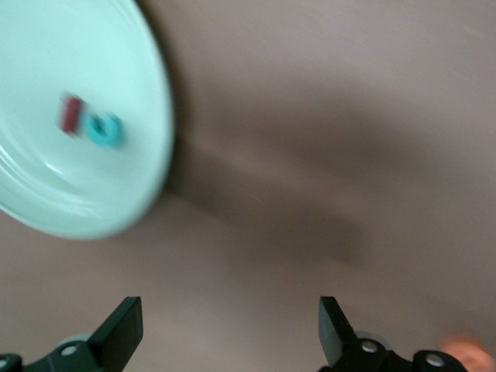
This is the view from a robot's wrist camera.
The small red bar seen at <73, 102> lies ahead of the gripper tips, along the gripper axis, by 1.9 in.
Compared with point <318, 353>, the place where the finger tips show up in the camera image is higher.
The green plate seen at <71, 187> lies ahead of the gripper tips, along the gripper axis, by 2.8 in.
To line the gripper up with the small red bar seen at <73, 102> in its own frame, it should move 4.3 in to the left and 4.6 in up.
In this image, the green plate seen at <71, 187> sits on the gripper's left.
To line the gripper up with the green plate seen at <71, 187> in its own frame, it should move 5.0 in to the left and 2.3 in up.
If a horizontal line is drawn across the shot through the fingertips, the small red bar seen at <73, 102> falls above it.
